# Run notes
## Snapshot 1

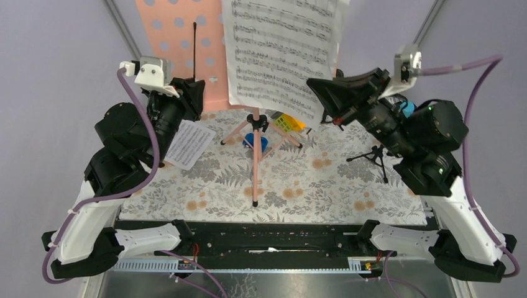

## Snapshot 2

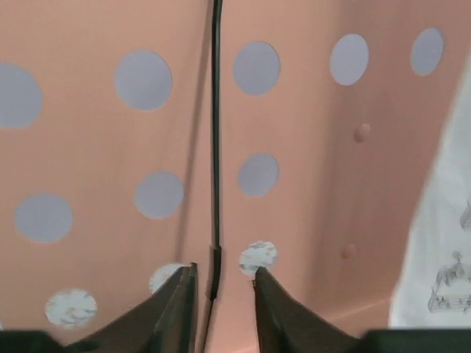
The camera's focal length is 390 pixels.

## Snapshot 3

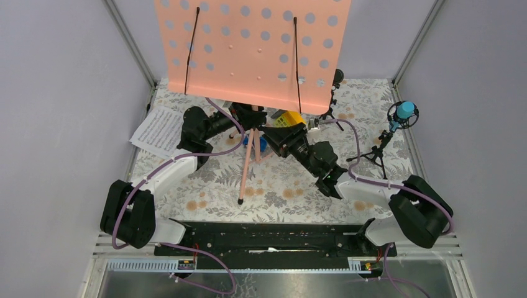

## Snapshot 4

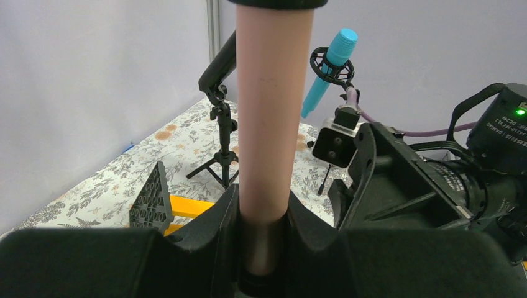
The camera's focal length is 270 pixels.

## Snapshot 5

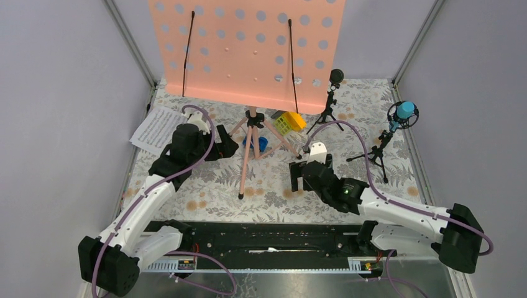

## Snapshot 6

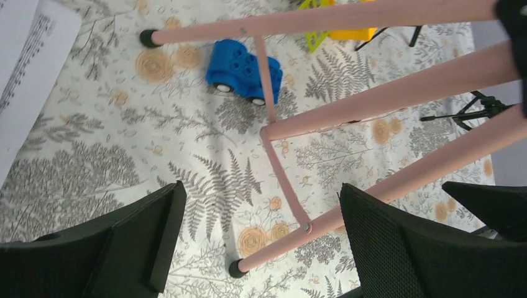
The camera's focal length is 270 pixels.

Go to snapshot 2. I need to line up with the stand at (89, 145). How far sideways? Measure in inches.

left 1.8 in

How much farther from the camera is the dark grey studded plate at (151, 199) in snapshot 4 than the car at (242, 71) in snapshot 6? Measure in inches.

4.9 in

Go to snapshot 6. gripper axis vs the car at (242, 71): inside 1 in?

no

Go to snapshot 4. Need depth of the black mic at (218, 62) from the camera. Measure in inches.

about 15.7 in

